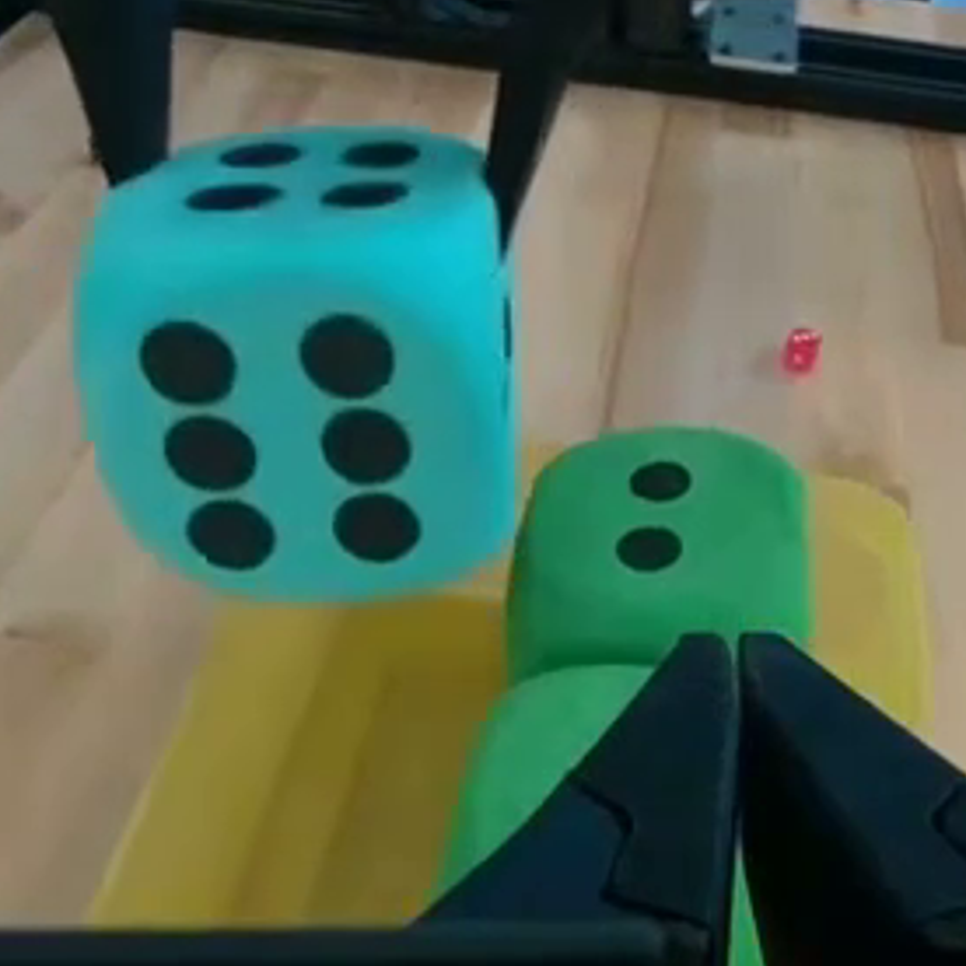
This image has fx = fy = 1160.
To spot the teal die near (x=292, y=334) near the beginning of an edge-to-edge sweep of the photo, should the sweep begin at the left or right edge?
left

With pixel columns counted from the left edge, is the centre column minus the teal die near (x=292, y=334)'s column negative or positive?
positive

